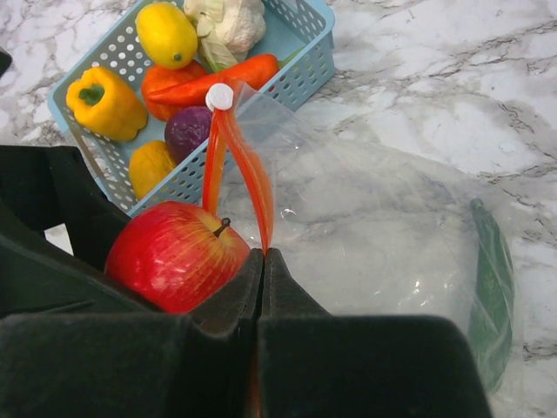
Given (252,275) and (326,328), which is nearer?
(326,328)

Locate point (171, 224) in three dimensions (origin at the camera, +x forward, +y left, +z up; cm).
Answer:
(15.9, 5.1, -0.6)

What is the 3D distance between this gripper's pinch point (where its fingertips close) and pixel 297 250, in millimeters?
224

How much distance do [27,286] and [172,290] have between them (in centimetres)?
6.1

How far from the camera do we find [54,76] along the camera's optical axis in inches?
21.16

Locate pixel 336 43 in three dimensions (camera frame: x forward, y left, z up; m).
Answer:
(0.402, -0.066, 0.198)

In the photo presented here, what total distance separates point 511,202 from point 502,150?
0.052 meters

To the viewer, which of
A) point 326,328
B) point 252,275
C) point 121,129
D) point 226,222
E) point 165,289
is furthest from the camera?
point 121,129

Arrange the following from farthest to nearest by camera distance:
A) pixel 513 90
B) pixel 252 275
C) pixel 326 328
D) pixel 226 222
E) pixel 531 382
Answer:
pixel 513 90 > pixel 531 382 > pixel 226 222 > pixel 252 275 > pixel 326 328

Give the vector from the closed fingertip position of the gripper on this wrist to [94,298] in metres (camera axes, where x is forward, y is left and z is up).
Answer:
(-0.003, 0.074, -0.018)

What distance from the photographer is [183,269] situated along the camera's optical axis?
15.0 cm

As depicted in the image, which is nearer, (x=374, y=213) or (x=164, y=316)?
(x=164, y=316)

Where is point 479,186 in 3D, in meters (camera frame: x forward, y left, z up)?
(0.329, -0.193, 0.023)

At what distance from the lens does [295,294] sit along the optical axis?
3.61 inches

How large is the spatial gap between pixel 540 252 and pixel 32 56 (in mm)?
756

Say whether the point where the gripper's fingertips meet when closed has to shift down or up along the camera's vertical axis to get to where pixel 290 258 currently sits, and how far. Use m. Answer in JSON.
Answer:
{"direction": "down", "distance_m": 0.032}

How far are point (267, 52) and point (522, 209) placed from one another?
328 mm

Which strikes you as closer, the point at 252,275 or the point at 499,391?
the point at 252,275

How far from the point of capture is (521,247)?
310mm

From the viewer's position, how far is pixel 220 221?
7.23 inches

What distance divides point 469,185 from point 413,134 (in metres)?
0.075

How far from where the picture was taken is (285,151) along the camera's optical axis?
0.396 m

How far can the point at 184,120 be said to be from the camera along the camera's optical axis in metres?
0.352

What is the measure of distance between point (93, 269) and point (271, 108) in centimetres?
25.6

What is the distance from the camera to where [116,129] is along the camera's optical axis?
0.417m

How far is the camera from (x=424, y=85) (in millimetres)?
363

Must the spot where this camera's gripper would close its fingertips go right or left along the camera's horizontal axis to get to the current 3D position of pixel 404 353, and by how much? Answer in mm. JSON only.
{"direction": "right", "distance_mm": 17}
